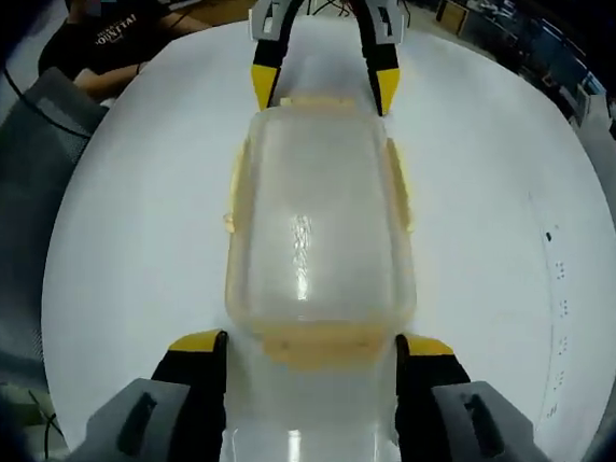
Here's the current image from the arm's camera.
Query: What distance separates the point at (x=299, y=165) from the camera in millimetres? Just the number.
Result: 166
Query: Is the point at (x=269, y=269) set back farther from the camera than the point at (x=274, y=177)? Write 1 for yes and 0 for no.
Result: 0
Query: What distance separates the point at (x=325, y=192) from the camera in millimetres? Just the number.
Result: 157
